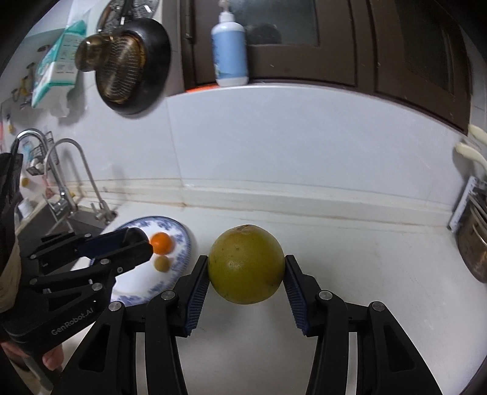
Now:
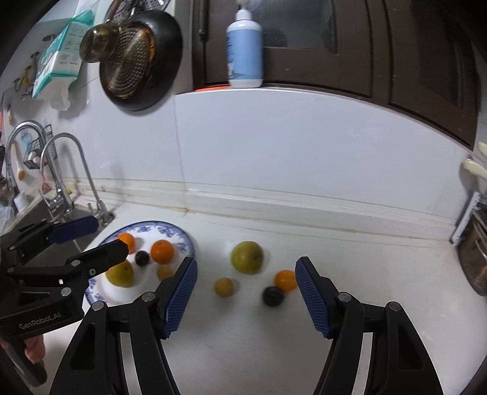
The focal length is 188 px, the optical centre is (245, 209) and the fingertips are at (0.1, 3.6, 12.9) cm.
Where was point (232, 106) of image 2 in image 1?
[221, 104]
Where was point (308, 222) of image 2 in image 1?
[300, 212]
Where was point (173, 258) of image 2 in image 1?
[171, 249]
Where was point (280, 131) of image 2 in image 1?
[268, 125]
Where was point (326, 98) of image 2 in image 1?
[311, 90]
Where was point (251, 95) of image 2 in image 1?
[239, 93]
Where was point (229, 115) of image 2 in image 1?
[218, 112]
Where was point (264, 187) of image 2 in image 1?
[257, 179]
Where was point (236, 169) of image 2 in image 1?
[228, 163]
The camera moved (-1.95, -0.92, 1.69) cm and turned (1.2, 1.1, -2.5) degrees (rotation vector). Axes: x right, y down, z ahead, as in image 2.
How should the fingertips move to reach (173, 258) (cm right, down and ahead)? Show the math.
Same point in image 1: (171, 249)
Lens distortion: small
Without the rotation = (171, 249) rotated by (-1.2, -1.1, 2.5) degrees = (165, 250)
Shift in x = 165 - 173 = -8 px, too small to triangulate
Depth ~ 28.3 cm
Right of the camera ~ -11.9 cm
Down from the camera ~ 8.1 cm
Offset = (right, down, depth) - fingertips = (-11.9, 8.1, 28.3) - (0.1, 3.6, 12.9) = (-12.0, 4.5, 15.4) cm
Is that point where the fingertips would close? no
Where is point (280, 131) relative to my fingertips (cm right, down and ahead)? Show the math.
Same point in image 1: (268, 125)
Lens distortion: too large to triangulate
Depth ~ 28.6 cm
Right of the camera ~ 5.6 cm
Down from the camera ~ -12.7 cm
Offset = (right, down, depth) - fingertips = (5.6, -12.7, 28.6) - (0.1, 3.6, 12.9) = (5.5, -16.3, 15.7) cm
Is that point where the fingertips would close? no
